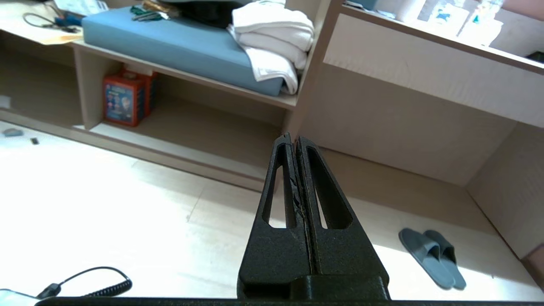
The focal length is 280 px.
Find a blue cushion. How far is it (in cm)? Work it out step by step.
Location: (191, 47)
Edge pixels: (86, 17), (250, 63)
Size in pixels = √((250 - 86)² + (63 - 17)²) = 170 px
Actual size ≈ 56.8 cm
Distance = focal length · actual size / size in pixels = 280 · 56.8 / 170 = 93.6 cm
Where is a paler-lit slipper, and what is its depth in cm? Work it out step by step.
Location: (422, 247)
Edge pixels: (420, 264), (440, 247)
Size in pixels = √((440 - 420)² + (264 - 247)²) = 26 px
Actual size ≈ 10.7 cm
Distance = focal length · actual size / size in pixels = 280 · 10.7 / 26 = 115.2 cm
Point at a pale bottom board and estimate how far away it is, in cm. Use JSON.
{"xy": [103, 208], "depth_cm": 92.1}
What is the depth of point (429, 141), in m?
1.55
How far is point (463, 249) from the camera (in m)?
1.22
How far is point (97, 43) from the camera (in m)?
0.94
